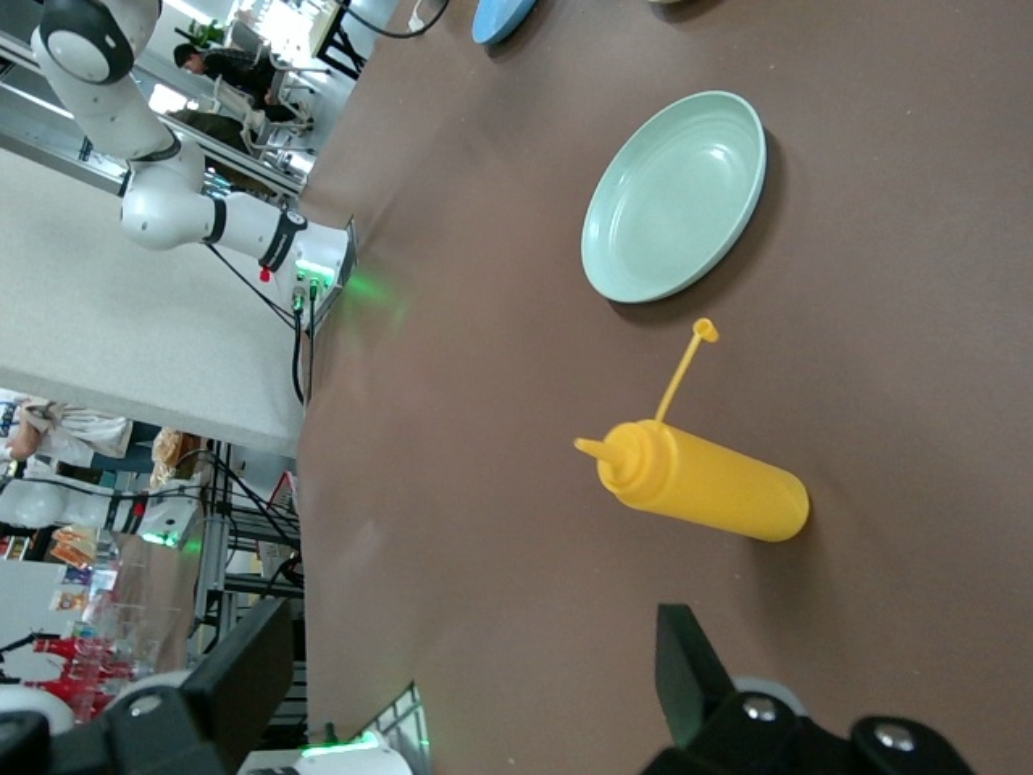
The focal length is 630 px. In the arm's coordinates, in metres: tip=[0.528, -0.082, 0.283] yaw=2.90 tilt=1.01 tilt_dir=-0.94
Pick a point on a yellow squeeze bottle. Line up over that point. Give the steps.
Yellow squeeze bottle: pixel (662, 469)
Where the gripper would land: (914, 651)
Gap right in the image ≈ -0.044 m
Gap up in the image ≈ 0.085 m
Image right, in the arm's axes = (cos(yaw), sin(yaw)) = (cos(2.90), sin(2.90)) = (-0.971, 0.239)
Image up, in the arm's axes = (-sin(yaw), cos(yaw)) = (-0.239, -0.971)
Move = gap right × image right + gap up × image up = -0.044 × (-0.971, 0.239) + 0.085 × (-0.239, -0.971) = (0.022, -0.093) m
Target = tip + move = (0.528, -0.082) + (0.022, -0.093) = (0.550, -0.175) m
Length of the move = √(0.022² + (-0.093)²) = 0.096 m
Lined up before the move (within 0.02 m)? 0.096 ≥ 0.02, so no
